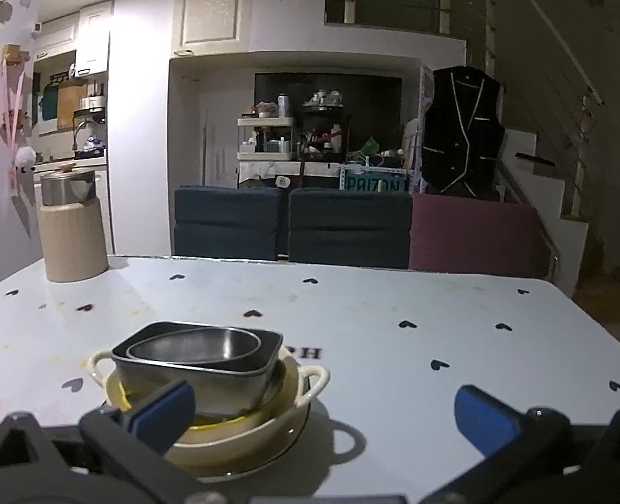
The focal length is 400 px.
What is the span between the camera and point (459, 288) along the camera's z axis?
689 mm

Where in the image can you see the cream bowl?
[309, 380]

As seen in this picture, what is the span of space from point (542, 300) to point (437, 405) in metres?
0.39

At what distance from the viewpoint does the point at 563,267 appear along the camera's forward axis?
6.964ft

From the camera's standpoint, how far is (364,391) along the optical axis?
41.1 centimetres

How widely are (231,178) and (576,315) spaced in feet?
7.90

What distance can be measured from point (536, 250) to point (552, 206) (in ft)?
0.98

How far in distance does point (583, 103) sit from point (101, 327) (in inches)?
97.23

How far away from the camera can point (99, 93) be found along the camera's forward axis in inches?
92.63

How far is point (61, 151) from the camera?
107.77 inches

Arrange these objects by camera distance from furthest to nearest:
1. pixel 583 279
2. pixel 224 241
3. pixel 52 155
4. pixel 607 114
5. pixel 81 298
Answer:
pixel 52 155 > pixel 583 279 > pixel 607 114 > pixel 224 241 > pixel 81 298

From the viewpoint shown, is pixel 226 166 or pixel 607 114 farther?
pixel 226 166

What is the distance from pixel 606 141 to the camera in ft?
6.34

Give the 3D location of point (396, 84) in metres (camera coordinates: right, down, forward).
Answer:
(0.519, -1.038, 2.317)

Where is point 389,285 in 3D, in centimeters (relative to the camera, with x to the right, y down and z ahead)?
(13.6, 5.7, 69.1)

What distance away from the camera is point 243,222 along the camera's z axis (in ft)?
4.00

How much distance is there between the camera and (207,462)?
0.25m

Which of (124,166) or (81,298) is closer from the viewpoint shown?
(81,298)
